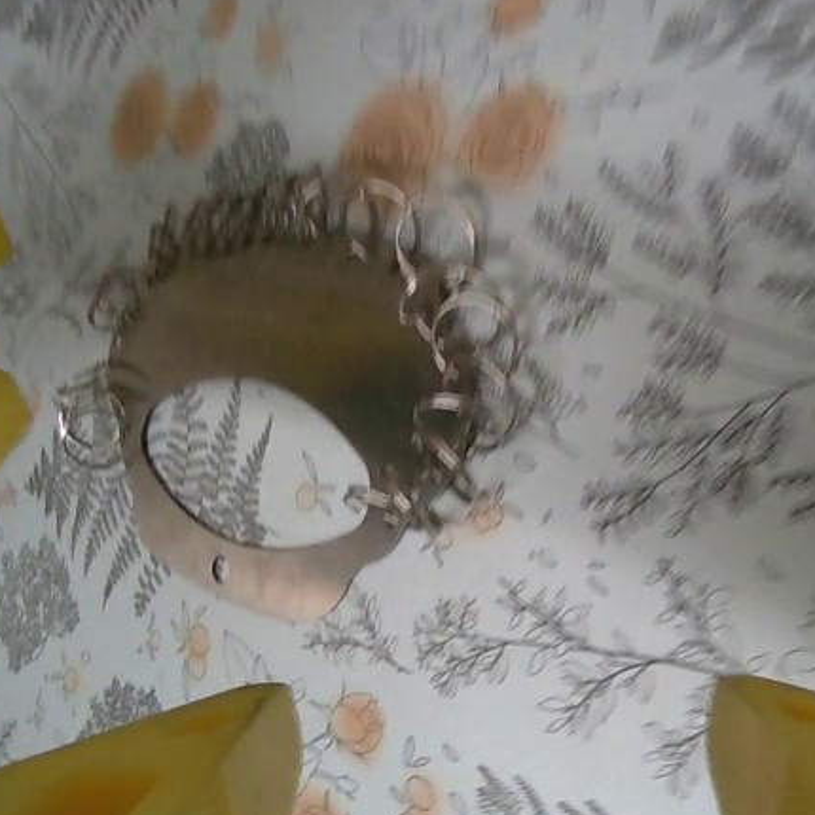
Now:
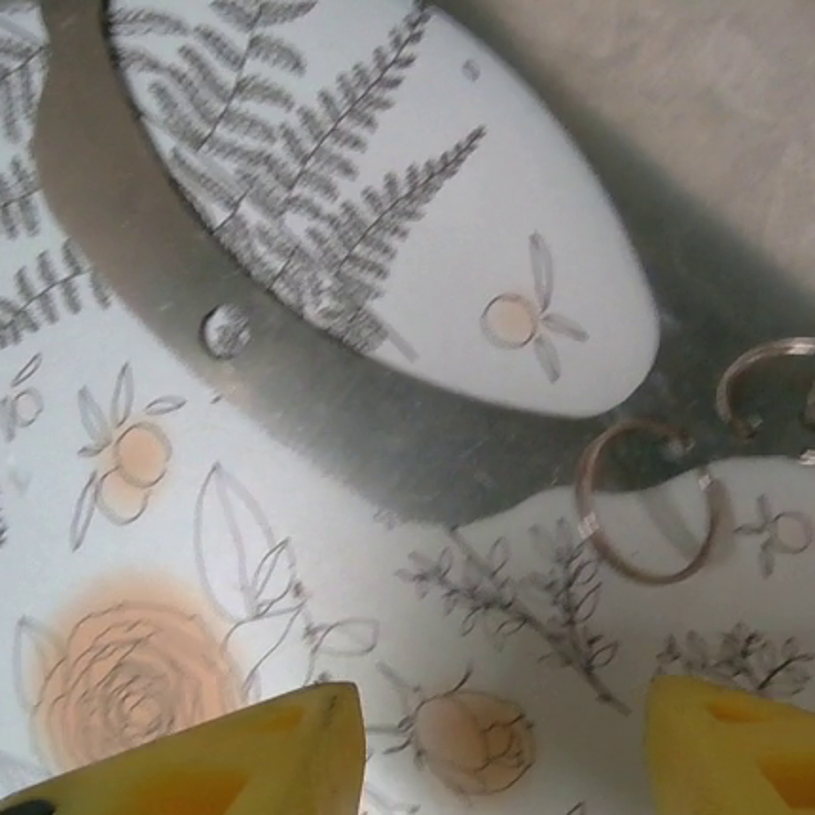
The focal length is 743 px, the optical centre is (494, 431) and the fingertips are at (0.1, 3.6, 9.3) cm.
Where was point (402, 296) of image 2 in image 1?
[266, 509]
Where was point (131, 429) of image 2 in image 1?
[192, 629]
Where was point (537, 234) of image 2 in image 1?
[303, 450]
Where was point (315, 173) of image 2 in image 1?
[223, 470]
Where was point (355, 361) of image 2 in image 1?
[259, 550]
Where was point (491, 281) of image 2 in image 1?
[294, 482]
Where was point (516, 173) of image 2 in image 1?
[288, 427]
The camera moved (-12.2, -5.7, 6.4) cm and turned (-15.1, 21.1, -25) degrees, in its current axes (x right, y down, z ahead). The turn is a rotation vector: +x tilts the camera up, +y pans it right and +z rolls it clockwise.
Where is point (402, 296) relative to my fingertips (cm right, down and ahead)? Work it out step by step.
In image 1: (266, 509)
Lens distortion: small
With the camera's turn undone = (266, 509) rotated by (15.1, -21.1, 25) degrees = (-62, 110)
Parallax in x = -62 - 402 = -464 px
Pixels from centre = -62 - 494 = -556 px
Depth = (focal length · move right - pixels from centre · move ahead) / parallax = (743 · (-12.2) - (-556) · 6.4) / (-464) = (-9064.6 - (-3558.4)) / (-464) = -5506.2 / (-464) = 11.9 cm
Right of the camera = (x - centre x) · depth / focal length = (402 - 494) · 11.9 / 743 = -1.5 cm
Down from the camera = (y - centre y) · depth / focal length = (296 - 431) · 11.9 / 743 = -2.2 cm
Offset = (right, down, depth) - fingertips = (-1.5, -2.2, 11.9) - (0.1, 3.6, 9.3) = (-1.6, -5.8, 2.6) cm
If I closed now, would that point be between the fingertips? no
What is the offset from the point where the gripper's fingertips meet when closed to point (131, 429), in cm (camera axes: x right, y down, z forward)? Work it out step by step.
In image 1: (192, 629)
Lens distortion: small
With the camera's turn undone = (192, 629) rotated by (15.1, -21.1, 25) degrees = (-220, 205)
Parallax in x = -220 - 131 = -351 px
Pixels from centre = -220 - 494 = -714 px
Depth = (focal length · move right - pixels from centre · move ahead) / parallax = (743 · (-12.2) - (-714) · 6.4) / (-351) = (-9064.6 - (-4569.6)) / (-351) = -4495 / (-351) = 12.8 cm
Right of the camera = (x - centre x) · depth / focal length = (131 - 494) · 12.8 / 743 = -6.3 cm
Down from the camera = (y - centre y) · depth / focal length = (429 - 431) · 12.8 / 743 = 0.0 cm
Offset = (right, down, depth) - fingertips = (-6.3, 0.0, 12.8) - (0.1, 3.6, 9.3) = (-6.4, -3.6, 3.5) cm
If I closed now, would that point be between the fingertips? no
